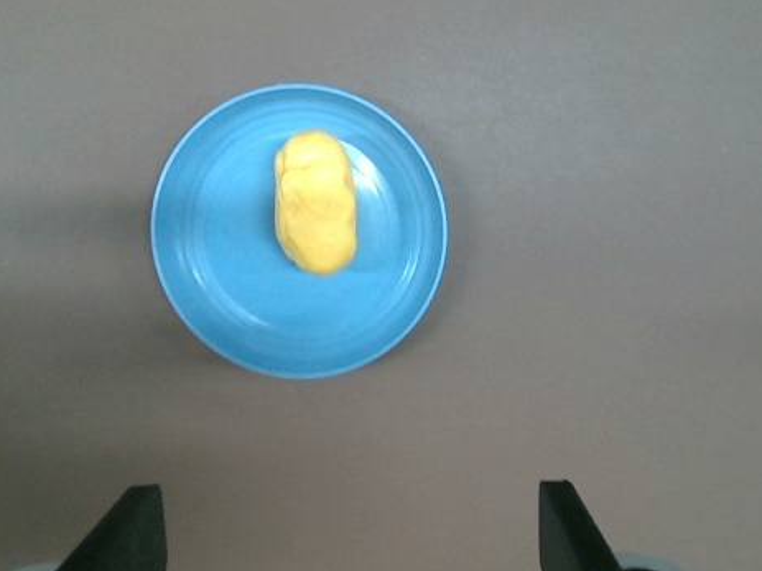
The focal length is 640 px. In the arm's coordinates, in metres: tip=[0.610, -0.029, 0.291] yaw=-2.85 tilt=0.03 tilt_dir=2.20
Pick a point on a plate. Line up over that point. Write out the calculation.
Plate: pixel (285, 321)
Going straight down, the gripper lands at: (370, 290)
Error right in the picture ≈ -0.061 m
Error up in the picture ≈ -0.022 m
Picture right, in the arm's axes = (cos(yaw), sin(yaw)) = (cos(-2.85), sin(-2.85)) = (-0.958, -0.287)
Picture up, in the arm's axes = (-sin(yaw), cos(yaw)) = (0.287, -0.958)
Move = error right × picture right + error up × picture up = -0.061 × (-0.958, -0.287) + (-0.022) × (0.287, -0.958) = (0.052, 0.039) m
Goal = tip + move = (0.610, -0.029) + (0.052, 0.039) = (0.662, 0.010) m
Length of the move = √(0.052² + 0.039²) = 0.065 m
Lined up to begin with (within 0.02 m)? 0.065 ≥ 0.02, so no
